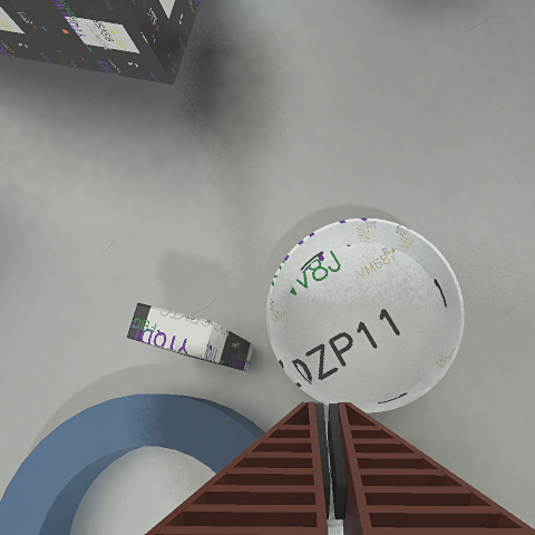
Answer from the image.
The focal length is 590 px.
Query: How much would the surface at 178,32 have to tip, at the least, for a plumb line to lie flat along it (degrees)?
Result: 0 degrees
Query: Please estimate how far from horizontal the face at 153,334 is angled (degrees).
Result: 1 degree
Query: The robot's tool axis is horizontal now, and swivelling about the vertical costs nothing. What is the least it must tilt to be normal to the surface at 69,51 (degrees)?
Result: 0 degrees
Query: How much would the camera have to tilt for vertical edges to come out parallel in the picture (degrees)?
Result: 74 degrees
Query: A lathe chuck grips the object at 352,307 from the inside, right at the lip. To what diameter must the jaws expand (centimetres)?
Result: 6.6 cm
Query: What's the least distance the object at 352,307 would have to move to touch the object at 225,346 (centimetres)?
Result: 1.0 cm
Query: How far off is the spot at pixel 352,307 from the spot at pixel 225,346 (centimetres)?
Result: 5.7 cm
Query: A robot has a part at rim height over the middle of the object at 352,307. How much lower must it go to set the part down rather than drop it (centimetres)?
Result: 2.0 cm
